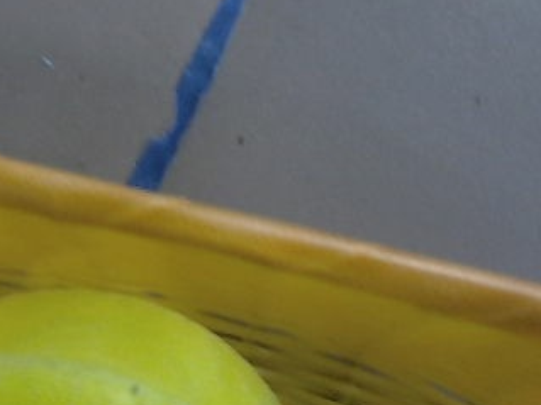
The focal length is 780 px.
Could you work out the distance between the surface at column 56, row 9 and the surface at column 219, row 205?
Roughly 88 mm.
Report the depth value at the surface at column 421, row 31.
Roughly 259 mm.
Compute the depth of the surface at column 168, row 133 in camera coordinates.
Roughly 259 mm.
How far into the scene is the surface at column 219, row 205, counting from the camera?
Roughly 257 mm.
